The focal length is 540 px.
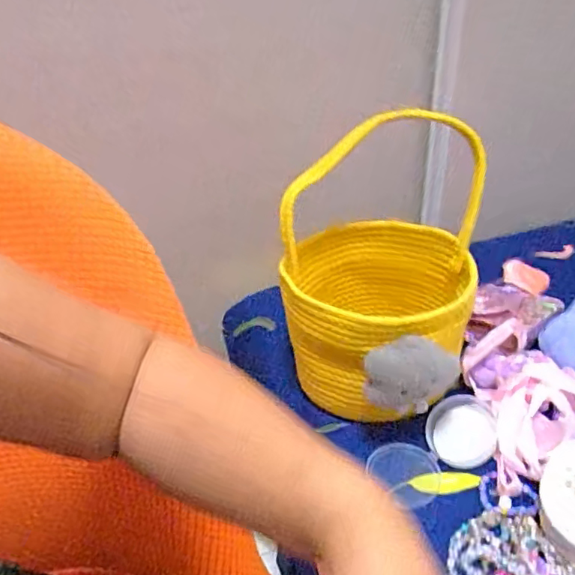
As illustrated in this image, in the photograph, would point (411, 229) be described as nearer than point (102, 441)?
No

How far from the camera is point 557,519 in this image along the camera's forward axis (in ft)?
1.501

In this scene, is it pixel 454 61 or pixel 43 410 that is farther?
pixel 454 61

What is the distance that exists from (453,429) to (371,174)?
78.7 centimetres

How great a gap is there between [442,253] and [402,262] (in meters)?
0.059

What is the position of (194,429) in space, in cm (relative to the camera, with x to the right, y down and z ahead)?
(-4.9, 7.7, 28.4)

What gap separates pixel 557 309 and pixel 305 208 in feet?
2.596

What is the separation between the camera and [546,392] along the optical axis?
0.557 m

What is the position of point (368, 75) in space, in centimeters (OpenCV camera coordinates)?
(16.8, -41.1, 114.7)

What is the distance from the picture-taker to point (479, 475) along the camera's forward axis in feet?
1.849

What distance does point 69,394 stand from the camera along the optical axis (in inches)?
11.42

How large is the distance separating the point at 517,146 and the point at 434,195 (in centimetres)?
41.7

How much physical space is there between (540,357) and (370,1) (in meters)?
0.614

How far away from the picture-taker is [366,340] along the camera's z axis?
573mm

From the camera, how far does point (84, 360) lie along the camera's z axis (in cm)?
28.8

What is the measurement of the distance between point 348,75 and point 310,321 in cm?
64.0

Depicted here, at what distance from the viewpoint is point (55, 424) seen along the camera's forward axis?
294mm

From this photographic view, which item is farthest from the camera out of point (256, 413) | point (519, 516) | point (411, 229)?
point (411, 229)

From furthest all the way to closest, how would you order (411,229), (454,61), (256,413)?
(454,61) > (411,229) > (256,413)

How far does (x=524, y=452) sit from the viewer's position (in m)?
0.552

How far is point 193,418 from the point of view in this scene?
0.287 m

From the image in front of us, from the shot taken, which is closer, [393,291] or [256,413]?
[256,413]

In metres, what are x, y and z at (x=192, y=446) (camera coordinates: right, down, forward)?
(-0.050, 0.085, 0.282)
